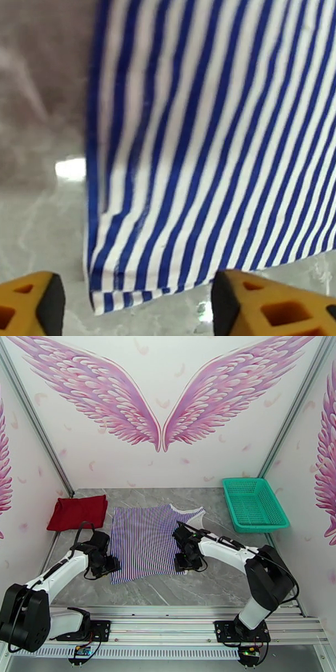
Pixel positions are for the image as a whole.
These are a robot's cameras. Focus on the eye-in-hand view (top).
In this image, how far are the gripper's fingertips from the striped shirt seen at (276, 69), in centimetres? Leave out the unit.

8.8

